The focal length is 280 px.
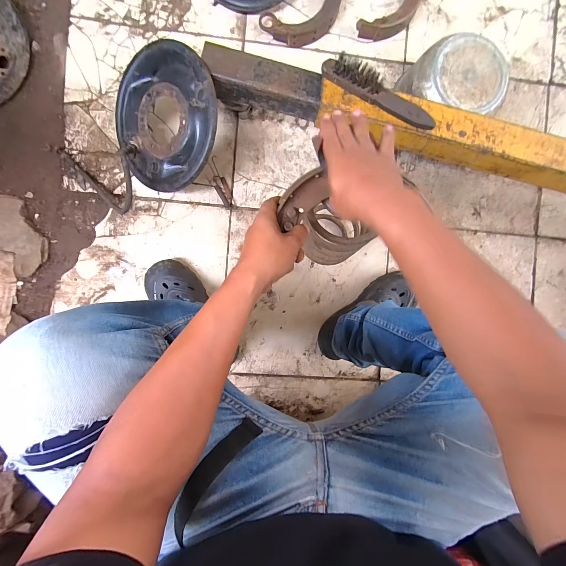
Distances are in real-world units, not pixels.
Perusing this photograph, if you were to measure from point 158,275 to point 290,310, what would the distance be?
0.31 meters

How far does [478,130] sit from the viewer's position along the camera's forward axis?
0.55 m

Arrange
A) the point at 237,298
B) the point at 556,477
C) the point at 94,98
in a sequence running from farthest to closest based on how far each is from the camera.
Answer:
the point at 94,98, the point at 237,298, the point at 556,477

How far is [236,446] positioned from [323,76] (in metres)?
0.61

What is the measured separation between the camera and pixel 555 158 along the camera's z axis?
561 millimetres

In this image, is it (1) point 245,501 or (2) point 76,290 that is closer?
(1) point 245,501

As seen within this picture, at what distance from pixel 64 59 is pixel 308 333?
33.44 inches

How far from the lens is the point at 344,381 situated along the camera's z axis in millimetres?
711

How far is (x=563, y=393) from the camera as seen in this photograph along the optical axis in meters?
0.18

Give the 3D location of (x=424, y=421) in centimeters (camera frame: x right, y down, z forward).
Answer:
(16.0, 15.6, 31.7)

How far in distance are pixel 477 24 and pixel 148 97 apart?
0.82 meters

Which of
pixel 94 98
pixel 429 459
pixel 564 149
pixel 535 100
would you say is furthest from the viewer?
pixel 535 100

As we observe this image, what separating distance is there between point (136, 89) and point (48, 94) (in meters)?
0.23

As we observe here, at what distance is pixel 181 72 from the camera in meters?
0.53

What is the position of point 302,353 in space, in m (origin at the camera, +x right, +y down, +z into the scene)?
(0.048, 0.174, 0.700)

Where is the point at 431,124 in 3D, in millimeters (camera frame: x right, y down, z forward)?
(278, -297, 526)

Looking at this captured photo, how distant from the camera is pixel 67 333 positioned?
24.1 cm

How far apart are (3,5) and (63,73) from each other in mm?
156

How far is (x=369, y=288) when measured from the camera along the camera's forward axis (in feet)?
2.27

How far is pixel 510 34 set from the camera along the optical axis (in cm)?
70.8

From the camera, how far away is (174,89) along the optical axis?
0.54 m

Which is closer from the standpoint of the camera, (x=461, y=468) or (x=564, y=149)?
(x=461, y=468)
